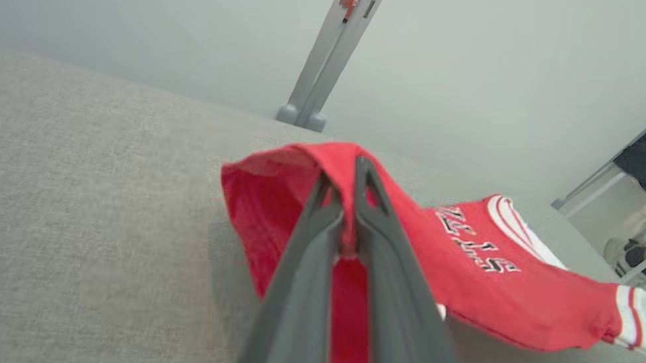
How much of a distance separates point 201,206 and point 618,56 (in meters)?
0.994

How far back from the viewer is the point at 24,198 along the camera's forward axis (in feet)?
0.629

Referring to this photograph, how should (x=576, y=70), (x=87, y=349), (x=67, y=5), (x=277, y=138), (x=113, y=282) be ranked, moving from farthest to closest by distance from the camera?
(x=576, y=70) > (x=67, y=5) > (x=277, y=138) > (x=113, y=282) > (x=87, y=349)

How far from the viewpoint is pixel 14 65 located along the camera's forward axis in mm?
266

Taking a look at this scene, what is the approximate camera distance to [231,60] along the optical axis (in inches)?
23.35

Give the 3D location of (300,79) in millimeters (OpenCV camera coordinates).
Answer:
(-46, -208, 642)

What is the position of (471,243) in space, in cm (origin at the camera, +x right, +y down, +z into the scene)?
(15.6, 6.5, 34.2)

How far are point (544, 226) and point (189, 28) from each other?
0.686 metres

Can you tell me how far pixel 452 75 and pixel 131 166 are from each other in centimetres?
65.9

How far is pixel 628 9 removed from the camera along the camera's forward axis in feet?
2.076

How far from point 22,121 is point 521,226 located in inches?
21.06

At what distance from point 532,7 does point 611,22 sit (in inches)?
8.87

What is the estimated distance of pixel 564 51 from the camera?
68.6 centimetres

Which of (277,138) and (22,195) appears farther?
(277,138)

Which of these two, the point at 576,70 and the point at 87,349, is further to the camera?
the point at 576,70

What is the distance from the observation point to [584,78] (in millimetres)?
750

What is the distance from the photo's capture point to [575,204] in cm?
113.1

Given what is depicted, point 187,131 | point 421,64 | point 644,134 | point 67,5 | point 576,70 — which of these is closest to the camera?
point 187,131

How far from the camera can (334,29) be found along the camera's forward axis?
1.902ft

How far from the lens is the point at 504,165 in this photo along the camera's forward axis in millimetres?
933

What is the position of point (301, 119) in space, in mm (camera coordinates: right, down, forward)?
(-48, -138, 710)

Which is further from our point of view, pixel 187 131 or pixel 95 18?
pixel 95 18

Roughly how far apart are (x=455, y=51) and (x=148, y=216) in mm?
652
